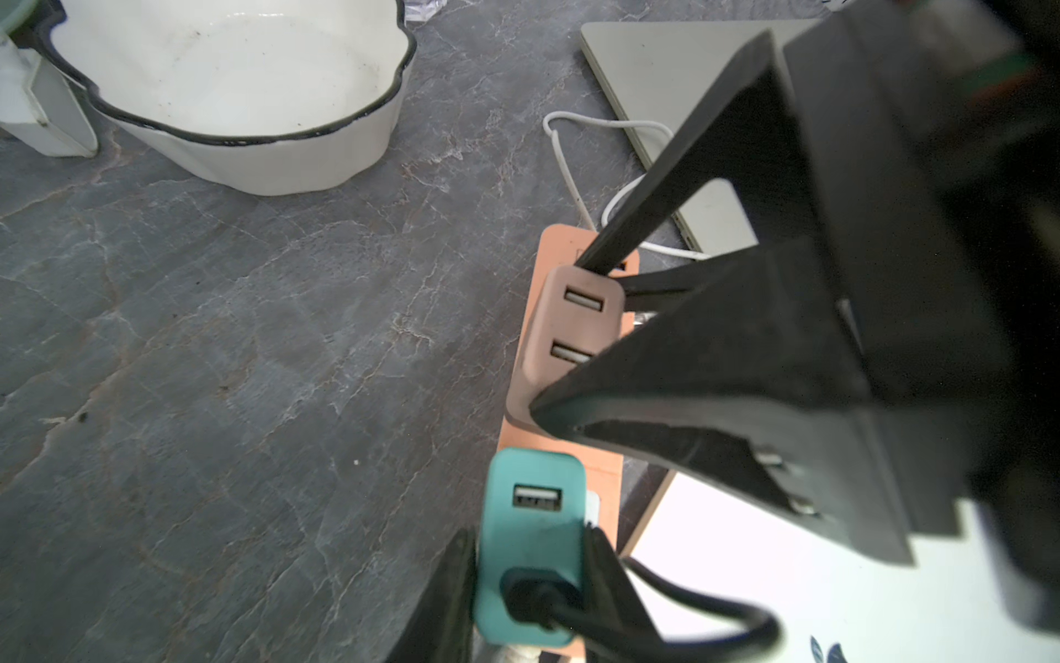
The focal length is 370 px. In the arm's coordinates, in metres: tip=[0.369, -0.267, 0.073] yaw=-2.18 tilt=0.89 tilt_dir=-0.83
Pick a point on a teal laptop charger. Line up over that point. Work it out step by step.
Teal laptop charger: at (533, 533)
Spot straight below the gripper: (525, 545)
Gap right in the image ≈ -0.001 m
Gap up in the image ≈ 0.003 m
Image right, in the arm's axes = (cos(yaw), sin(yaw)) = (cos(-2.18), sin(-2.18)) = (-0.572, -0.820)
Image up, in the arm's axes = (-sin(yaw), cos(yaw)) = (0.820, -0.572)
Move = gap right × image right + gap up × image up = -0.001 × (-0.572, -0.820) + 0.003 × (0.820, -0.572) = (0.003, -0.001) m
Goal = tip + move = (0.369, -0.267) + (0.003, -0.001) = (0.372, -0.268) m
Length of the move = √(0.003² + (-0.001)²) = 0.003 m
Lined up before moving (within 0.02 m)? 0.003 < 0.02, so yes
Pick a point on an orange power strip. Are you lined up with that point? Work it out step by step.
Orange power strip: at (599, 467)
Spot straight below the gripper: (525, 545)
Gap right in the image ≈ 0.037 m
Gap up in the image ≈ 0.021 m
Image right, in the arm's axes = (cos(yaw), sin(yaw)) = (cos(-2.18), sin(-2.18)) = (-0.572, -0.820)
Image up, in the arm's axes = (-sin(yaw), cos(yaw)) = (0.820, -0.572)
Move = gap right × image right + gap up × image up = 0.037 × (-0.572, -0.820) + 0.021 × (0.820, -0.572) = (-0.004, -0.042) m
Goal = tip + move = (0.369, -0.267) + (-0.004, -0.042) = (0.365, -0.309) m
Length of the move = √((-0.004)² + (-0.042)²) = 0.042 m
Lined up (within 0.02 m)? 0.042 ≥ 0.02, so no
